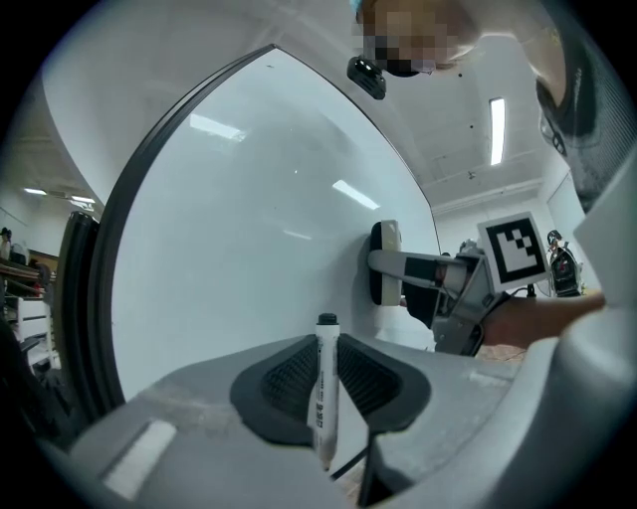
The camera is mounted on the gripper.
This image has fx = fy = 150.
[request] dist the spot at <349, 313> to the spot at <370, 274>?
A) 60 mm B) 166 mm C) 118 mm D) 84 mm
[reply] A
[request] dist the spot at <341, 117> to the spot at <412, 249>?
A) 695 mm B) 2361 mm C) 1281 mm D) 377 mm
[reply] D
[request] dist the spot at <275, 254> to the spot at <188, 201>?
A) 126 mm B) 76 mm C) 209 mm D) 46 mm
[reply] B
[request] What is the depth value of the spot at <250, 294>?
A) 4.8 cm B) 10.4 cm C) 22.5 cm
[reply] B
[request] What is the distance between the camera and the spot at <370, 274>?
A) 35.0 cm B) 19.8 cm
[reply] B
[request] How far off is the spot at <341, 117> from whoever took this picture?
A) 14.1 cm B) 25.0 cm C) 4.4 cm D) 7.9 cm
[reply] B
